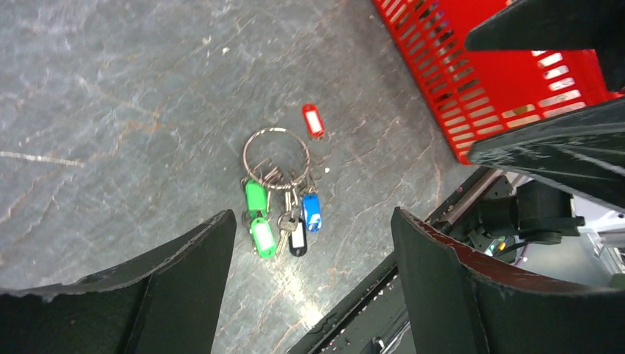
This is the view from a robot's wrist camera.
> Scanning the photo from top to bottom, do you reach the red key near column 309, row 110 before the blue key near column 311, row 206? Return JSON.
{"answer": "yes"}
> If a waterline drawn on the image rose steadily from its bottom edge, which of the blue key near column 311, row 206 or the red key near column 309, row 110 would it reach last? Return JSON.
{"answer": "the red key"}
